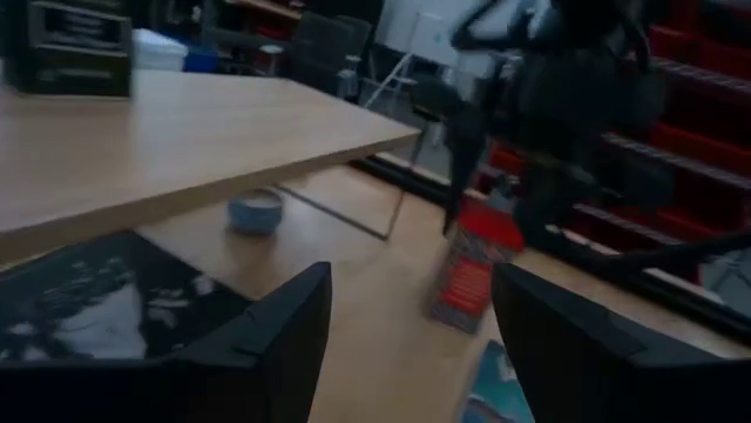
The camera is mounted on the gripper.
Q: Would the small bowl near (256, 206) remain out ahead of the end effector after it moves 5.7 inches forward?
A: yes
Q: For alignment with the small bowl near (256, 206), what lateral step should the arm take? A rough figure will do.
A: The lateral shift required before the jaws line up with the small bowl near (256, 206) is 6 inches left.
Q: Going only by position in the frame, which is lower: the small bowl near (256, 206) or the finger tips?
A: In the frame, the finger tips appear lower than the small bowl near (256, 206).
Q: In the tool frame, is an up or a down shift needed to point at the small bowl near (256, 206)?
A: In the tool frame, the vertical direction toward the small bowl near (256, 206) is down.
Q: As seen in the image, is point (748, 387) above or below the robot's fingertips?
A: Point (748, 387) appears below the robot's fingertips in the image.
